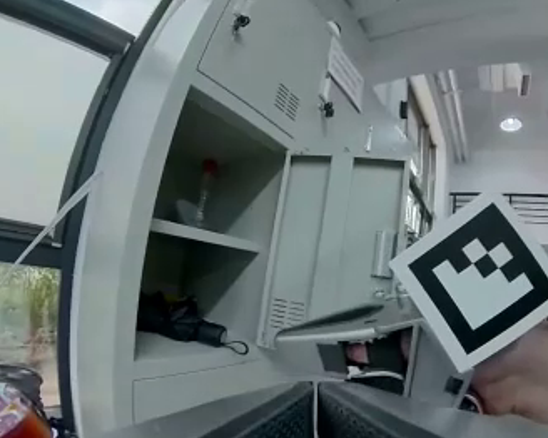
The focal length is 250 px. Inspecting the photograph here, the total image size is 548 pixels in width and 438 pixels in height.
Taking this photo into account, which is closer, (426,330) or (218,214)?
(426,330)

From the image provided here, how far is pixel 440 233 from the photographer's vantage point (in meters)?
0.10

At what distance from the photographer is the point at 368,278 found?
0.44 m

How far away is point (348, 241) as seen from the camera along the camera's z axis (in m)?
0.47

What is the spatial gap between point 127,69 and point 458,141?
6.95 m

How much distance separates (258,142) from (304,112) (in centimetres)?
15.4

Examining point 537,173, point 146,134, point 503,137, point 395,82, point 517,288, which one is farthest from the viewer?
point 503,137

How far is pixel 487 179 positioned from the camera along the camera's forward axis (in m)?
5.04

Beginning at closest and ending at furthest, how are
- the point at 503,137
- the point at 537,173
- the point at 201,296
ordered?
the point at 201,296 → the point at 537,173 → the point at 503,137

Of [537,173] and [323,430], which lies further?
[537,173]

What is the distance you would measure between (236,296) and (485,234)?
54.9cm

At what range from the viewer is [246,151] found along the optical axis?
0.61 m

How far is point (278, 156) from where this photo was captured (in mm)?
578

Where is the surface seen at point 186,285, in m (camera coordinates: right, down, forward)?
(-0.273, 0.197, 0.747)

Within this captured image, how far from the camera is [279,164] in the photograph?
587 mm

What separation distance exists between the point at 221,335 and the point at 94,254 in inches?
11.99

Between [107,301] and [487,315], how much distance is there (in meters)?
0.42

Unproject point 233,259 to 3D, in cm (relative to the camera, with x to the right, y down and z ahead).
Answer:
(-10.2, 9.9, 61.7)

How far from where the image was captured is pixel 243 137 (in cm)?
52.8

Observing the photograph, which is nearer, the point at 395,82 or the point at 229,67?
the point at 229,67

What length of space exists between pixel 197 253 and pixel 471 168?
23.330ft

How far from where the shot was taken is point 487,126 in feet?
16.18

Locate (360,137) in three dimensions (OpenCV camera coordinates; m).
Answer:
(0.280, -0.277, 0.806)
